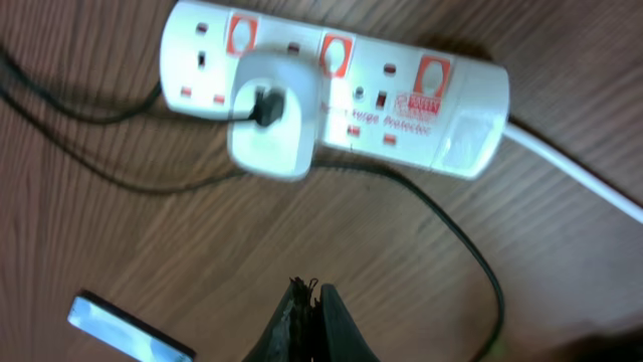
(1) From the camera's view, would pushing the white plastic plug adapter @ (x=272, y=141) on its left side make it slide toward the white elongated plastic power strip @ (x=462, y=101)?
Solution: yes
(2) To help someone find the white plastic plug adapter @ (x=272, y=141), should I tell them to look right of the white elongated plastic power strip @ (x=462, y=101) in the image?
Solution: no
